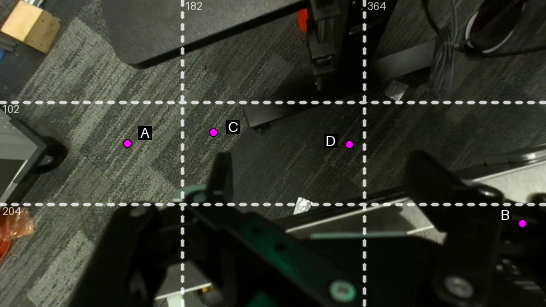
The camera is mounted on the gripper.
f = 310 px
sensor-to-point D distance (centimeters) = 94.6
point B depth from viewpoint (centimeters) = 10.3
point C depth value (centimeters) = 103.1
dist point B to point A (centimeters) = 114.5
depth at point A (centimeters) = 108.4
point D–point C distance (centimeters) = 43.7
